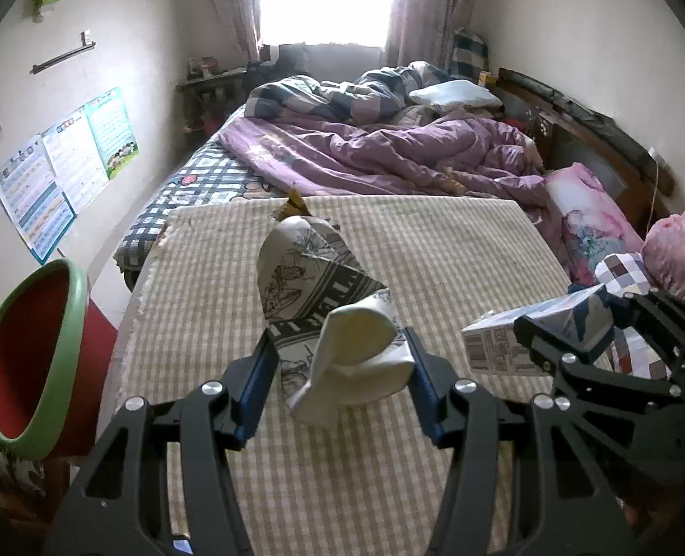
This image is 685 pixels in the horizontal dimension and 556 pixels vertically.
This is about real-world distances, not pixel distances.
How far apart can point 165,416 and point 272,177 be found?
39.88 inches

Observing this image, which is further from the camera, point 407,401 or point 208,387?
point 407,401

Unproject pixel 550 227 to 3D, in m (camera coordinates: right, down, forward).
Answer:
(0.751, -0.172, 0.784)

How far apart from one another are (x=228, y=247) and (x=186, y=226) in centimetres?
8.2

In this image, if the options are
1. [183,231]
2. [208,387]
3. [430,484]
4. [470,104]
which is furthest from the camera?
[470,104]

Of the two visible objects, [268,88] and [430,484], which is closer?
[430,484]

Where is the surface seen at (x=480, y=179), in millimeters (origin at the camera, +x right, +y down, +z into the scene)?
(507, -354, 885)

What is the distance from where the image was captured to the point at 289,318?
0.335ft

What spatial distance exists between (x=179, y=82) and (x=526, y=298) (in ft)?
9.498

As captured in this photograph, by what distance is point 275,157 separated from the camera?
3.454 feet

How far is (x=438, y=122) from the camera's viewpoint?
1091 millimetres

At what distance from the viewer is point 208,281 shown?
0.848 feet

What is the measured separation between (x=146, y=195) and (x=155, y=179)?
0.181 metres

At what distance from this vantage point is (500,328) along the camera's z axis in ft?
0.494

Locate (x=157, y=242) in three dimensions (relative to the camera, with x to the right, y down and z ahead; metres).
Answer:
(-0.230, -0.041, 0.289)

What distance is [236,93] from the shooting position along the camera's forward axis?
2.056 m

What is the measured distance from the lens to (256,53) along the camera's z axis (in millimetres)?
1804

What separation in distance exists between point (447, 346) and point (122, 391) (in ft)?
0.958

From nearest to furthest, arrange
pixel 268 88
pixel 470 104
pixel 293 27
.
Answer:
pixel 470 104 < pixel 268 88 < pixel 293 27

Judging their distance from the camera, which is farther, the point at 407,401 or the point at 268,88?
the point at 268,88

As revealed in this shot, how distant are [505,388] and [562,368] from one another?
0.128 meters

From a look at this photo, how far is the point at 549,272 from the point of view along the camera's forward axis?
28.2 centimetres

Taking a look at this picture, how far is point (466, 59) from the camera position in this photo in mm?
1740
